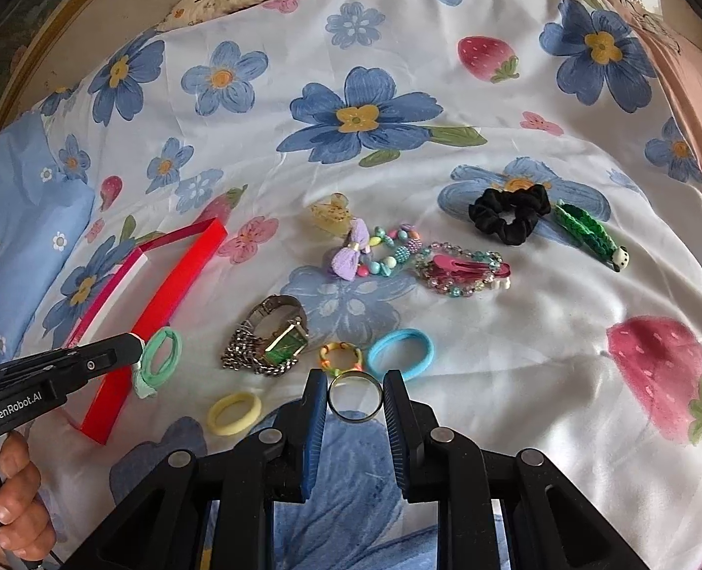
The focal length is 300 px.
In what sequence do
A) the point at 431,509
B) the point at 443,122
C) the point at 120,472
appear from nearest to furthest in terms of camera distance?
the point at 431,509, the point at 120,472, the point at 443,122

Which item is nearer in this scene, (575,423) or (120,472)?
(575,423)

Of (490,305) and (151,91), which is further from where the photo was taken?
(151,91)

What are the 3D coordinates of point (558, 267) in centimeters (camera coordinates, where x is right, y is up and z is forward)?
(15.5, 1.5, 18.9)

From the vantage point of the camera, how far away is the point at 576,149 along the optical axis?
32.5 centimetres

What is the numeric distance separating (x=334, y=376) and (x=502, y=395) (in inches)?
3.90

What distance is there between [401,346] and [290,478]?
129 mm

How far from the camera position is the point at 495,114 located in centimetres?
40.1

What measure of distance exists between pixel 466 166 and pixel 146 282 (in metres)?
0.444

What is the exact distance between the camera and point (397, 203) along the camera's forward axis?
283 millimetres

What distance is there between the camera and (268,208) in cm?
36.0

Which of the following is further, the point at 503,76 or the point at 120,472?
the point at 503,76

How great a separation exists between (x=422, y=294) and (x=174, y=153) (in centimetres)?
62.7

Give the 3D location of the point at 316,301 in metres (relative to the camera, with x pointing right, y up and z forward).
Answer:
(-0.027, -0.012, 0.237)

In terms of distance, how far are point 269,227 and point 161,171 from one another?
0.439 meters

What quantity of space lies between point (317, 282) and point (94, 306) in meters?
0.367

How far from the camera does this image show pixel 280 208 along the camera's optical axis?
0.348 meters

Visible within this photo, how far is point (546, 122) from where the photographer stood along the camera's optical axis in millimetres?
380

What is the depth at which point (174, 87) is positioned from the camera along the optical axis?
0.454m

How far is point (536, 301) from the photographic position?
7.07 inches

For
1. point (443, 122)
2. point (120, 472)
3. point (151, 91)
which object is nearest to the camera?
point (120, 472)

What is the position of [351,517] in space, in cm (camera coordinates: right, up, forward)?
(0.0, -10.9, 11.3)

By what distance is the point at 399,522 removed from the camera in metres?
0.105
